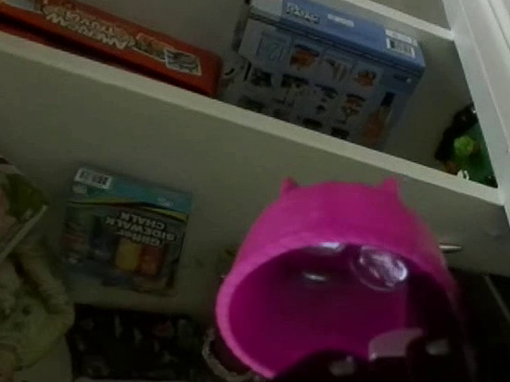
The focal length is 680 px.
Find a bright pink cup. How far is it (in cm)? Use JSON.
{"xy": [325, 299], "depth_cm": 19.4}
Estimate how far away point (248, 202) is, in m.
0.552
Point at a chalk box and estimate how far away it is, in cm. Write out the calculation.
Pixel: (125, 228)
Edge pixels: (63, 217), (183, 246)
Apparent span = sqrt((183 - 63)**2 + (246 - 217)**2) = 123 px
Actual span ~ 9.4 cm
Depth = focal length * actual span / apparent span = 680 * 9.4 / 123 = 52.0 cm
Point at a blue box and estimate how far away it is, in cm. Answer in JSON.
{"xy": [325, 67], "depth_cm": 72.6}
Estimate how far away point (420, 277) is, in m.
0.164
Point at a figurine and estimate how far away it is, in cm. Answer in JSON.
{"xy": [14, 318], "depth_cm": 55.6}
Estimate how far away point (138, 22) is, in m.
0.754
